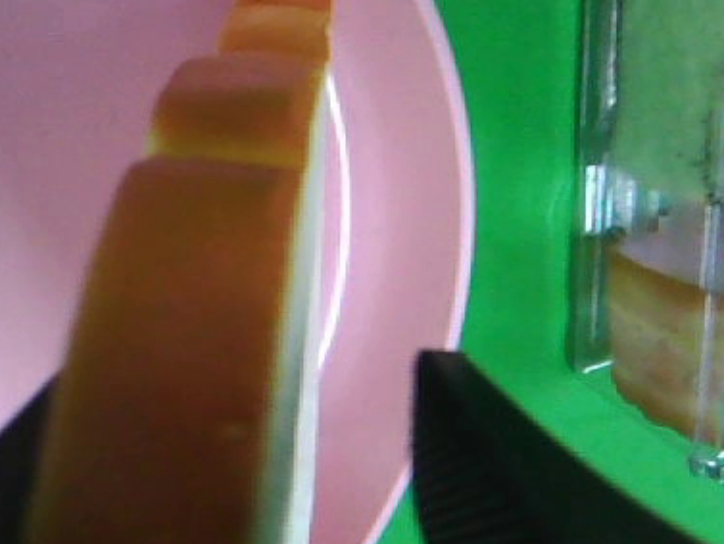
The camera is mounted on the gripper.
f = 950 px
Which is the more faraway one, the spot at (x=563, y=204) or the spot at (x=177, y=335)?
That's the spot at (x=563, y=204).
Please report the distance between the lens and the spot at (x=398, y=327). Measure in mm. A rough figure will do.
Roughly 216 mm from the viewpoint.
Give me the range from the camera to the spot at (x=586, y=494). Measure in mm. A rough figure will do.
That's 89 mm.
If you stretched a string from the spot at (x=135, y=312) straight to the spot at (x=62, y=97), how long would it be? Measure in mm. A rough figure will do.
About 105 mm, straight-line.
